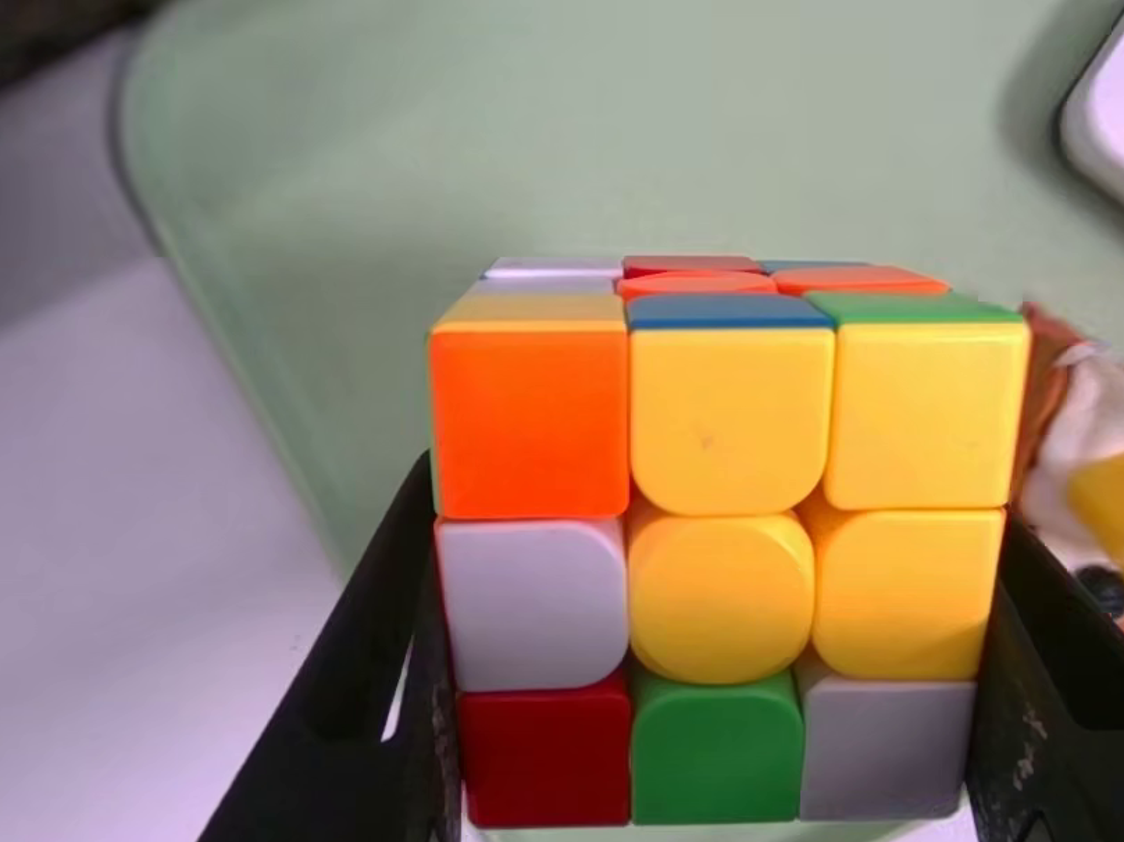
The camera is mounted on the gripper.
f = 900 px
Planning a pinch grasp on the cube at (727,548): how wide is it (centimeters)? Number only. 2.1
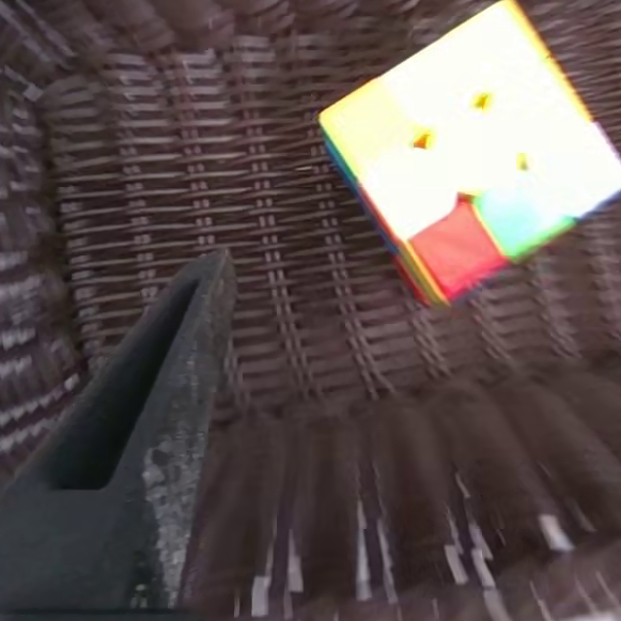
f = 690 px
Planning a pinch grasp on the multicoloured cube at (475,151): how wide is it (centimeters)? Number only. 6.3
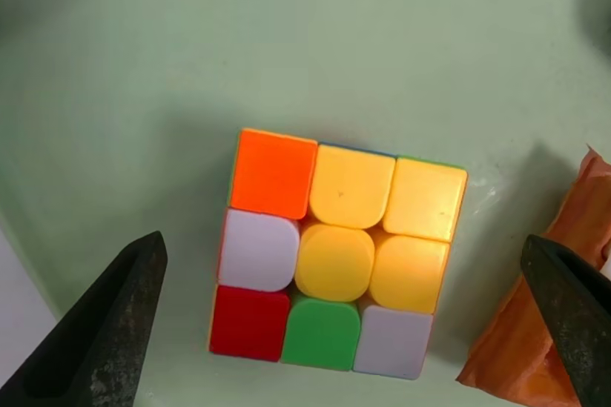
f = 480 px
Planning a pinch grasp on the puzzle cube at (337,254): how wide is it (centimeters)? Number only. 5.5
